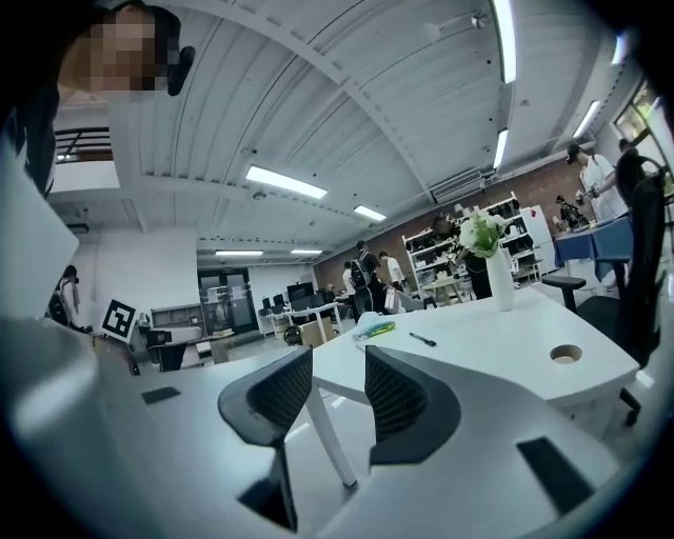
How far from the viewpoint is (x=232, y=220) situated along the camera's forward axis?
9.321ft

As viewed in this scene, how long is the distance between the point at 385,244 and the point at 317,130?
3973mm

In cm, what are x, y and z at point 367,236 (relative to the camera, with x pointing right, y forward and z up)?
(95.4, 520.0, 108.6)

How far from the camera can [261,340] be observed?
14.502ft

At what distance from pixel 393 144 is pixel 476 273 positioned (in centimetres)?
216.8

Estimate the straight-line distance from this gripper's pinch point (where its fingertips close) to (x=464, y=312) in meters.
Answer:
0.629

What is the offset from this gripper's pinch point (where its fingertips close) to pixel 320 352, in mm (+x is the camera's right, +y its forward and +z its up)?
(-60, 451, -261)

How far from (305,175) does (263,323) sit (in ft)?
15.568

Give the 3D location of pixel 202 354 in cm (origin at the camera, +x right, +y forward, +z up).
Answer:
(-207.9, 182.5, -131.1)

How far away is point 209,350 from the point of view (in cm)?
189.6

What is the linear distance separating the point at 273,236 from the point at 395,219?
12.118 feet

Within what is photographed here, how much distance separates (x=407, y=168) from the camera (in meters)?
2.649

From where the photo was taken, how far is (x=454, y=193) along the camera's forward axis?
3207 mm

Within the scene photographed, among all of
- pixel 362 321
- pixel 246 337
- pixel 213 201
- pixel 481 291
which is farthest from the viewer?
pixel 246 337

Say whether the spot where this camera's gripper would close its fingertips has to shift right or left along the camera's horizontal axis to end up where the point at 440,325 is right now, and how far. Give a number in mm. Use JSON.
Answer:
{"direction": "right", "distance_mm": 355}

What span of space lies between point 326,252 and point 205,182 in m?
4.187

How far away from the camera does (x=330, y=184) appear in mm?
2715

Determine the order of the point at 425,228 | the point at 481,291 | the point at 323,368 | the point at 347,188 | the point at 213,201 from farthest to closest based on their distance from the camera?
the point at 425,228 → the point at 347,188 → the point at 213,201 → the point at 481,291 → the point at 323,368

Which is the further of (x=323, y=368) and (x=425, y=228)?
(x=425, y=228)

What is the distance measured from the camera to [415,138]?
1914 millimetres

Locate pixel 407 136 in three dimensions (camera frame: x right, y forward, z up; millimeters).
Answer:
(1026, 1866, 1986)

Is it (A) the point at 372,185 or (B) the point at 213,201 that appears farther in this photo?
(A) the point at 372,185

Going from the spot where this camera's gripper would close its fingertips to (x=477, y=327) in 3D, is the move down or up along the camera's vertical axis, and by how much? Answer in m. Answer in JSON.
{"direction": "down", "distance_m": 0.111}

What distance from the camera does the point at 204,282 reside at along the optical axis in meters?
4.237

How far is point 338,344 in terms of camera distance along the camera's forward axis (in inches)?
23.56

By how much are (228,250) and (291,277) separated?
2729 mm
